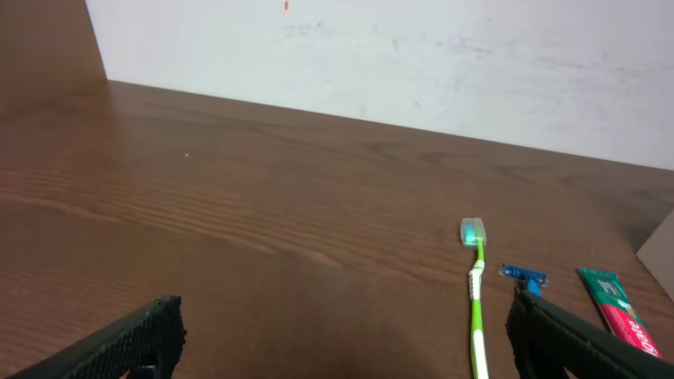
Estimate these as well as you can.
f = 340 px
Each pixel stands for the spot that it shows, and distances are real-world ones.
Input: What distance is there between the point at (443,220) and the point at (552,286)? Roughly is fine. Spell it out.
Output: Twelve centimetres.
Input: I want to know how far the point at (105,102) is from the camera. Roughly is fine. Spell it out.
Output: Fifty-seven centimetres.
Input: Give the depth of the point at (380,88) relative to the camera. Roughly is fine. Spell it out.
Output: Fifty-eight centimetres.
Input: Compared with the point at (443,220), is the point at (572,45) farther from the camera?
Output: Yes.
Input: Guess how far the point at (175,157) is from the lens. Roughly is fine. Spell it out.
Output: Forty-five centimetres.
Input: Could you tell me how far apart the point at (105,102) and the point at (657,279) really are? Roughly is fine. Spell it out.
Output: Seventy-nine centimetres.
